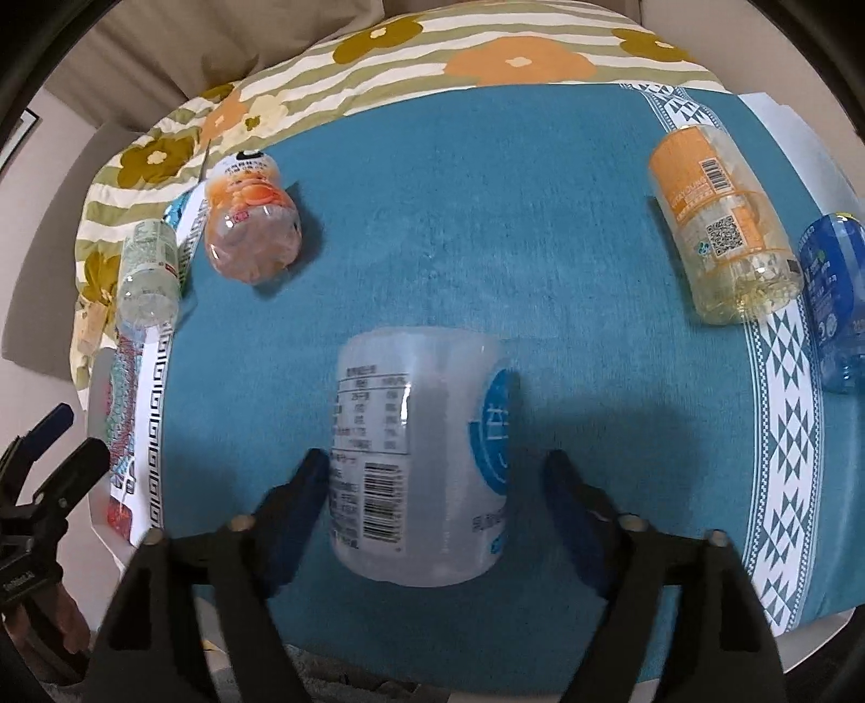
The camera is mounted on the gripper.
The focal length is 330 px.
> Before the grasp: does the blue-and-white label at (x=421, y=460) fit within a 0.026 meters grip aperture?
no
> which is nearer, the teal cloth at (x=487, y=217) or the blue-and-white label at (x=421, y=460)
blue-and-white label
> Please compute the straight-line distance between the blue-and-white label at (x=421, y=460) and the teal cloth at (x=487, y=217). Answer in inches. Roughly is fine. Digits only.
5
